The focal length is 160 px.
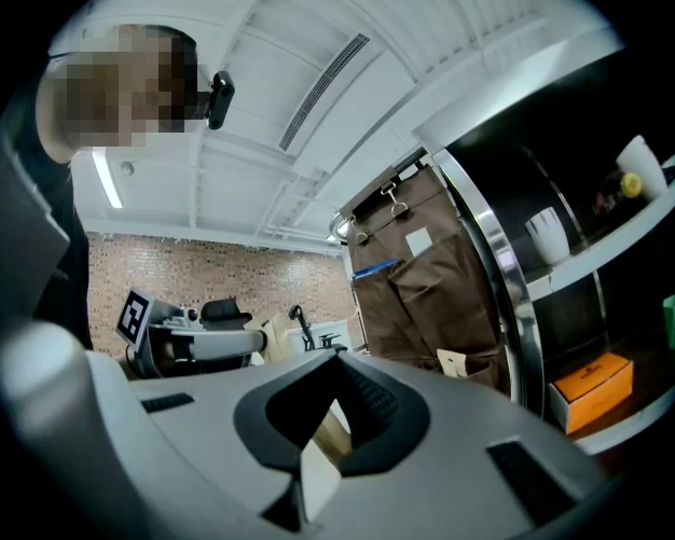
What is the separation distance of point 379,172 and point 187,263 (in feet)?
12.214

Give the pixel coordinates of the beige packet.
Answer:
(320,450)

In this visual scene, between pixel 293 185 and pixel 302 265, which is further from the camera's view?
pixel 302 265

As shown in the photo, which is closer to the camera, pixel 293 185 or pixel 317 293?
pixel 293 185

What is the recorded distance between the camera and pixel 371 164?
7.009 feet

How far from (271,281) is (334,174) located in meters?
2.285

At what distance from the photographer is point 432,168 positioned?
242 millimetres

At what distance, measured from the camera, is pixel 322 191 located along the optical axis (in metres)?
2.370

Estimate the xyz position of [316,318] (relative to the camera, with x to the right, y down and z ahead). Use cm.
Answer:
(-44.4, 102.7, 335.6)

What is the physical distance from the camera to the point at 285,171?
2142 millimetres

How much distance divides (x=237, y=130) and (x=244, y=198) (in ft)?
3.786

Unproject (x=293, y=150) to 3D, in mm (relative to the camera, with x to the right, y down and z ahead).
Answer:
(-484, -1317, 1524)

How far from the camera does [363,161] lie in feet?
6.742

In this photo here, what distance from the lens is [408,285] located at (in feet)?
0.741

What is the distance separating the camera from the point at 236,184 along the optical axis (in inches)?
82.23

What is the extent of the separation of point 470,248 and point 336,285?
367.3cm

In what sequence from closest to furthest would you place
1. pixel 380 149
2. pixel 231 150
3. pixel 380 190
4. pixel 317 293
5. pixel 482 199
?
1. pixel 482 199
2. pixel 380 190
3. pixel 231 150
4. pixel 380 149
5. pixel 317 293

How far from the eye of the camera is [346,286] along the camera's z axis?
3.976 metres
